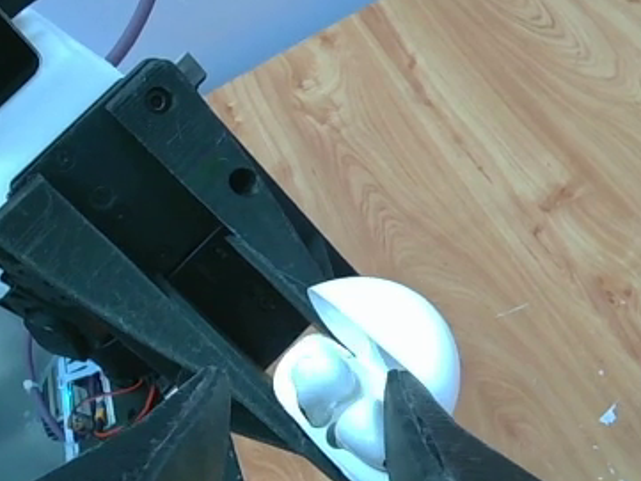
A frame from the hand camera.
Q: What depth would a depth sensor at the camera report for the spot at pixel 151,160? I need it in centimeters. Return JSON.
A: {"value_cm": 20.9}
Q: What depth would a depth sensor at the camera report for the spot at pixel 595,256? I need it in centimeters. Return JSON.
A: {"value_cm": 45.8}
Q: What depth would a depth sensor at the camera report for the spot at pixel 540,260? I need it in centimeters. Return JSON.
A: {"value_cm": 47.1}
